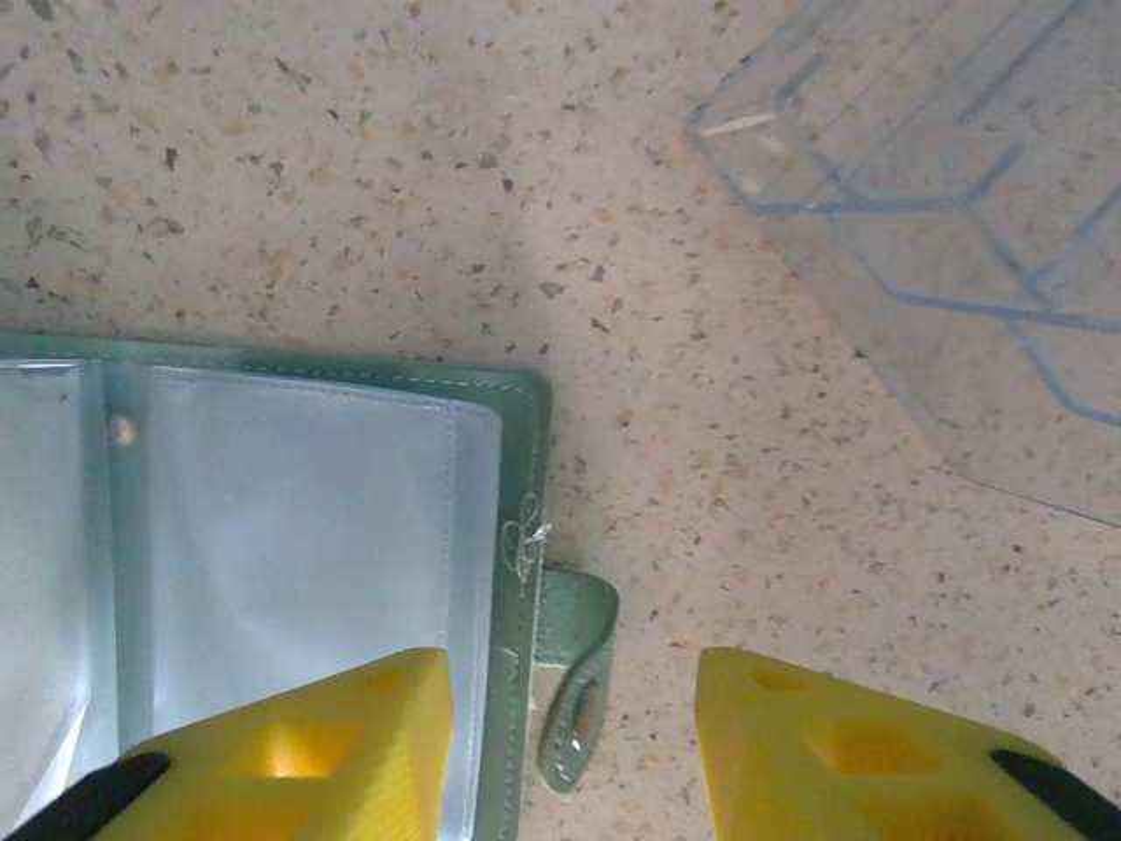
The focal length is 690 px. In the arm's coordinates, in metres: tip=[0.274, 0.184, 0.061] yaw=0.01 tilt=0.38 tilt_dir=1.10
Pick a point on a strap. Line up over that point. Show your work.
Strap: at (578, 614)
Spot straight below the gripper: (527, 564)
Gap right in the image ~ 0.011 m
Gap up in the image ~ -0.012 m
Image right, in the arm's axes = (cos(yaw), sin(yaw)) = (cos(0.01), sin(0.01)) = (1.000, 0.010)
Image up, in the arm's axes = (-sin(yaw), cos(yaw)) = (-0.010, 1.000)
Move = gap right * image right + gap up * image up = 0.011 * (1.000, 0.010) + (-0.012) * (-0.010, 1.000) = (0.011, -0.012) m
New position = tip + move = (0.274, 0.184) + (0.011, -0.012) = (0.285, 0.172) m
Distance to move = sqrt(0.011**2 + (-0.012)**2) = 0.016 m
Lined up already (within 0.02 m)? 0.016 < 0.02, so yes
